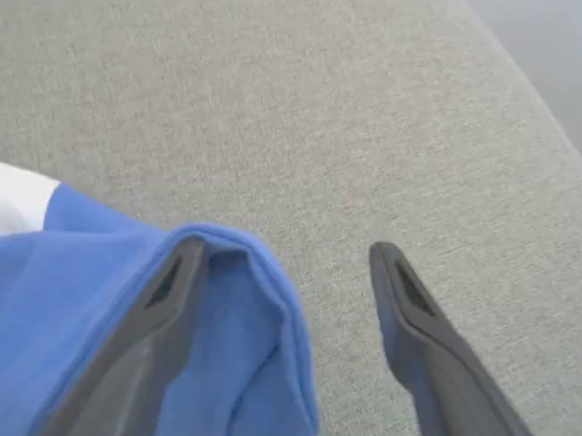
From the lens, the spot at (31,44) is about 233 millimeters away.
The z-distance from the camera to the spot at (572,278) is 217 millimeters.
From the lens, the spot at (447,271) is about 210 millimeters away.
The depth offset of the spot at (456,198) relative to the spot at (91,433) is 167 millimeters.
The spot at (540,286) has a depth from the camera of 213 millimeters.
The distance from the camera to the spot at (277,190) comes out to 212 millimeters.
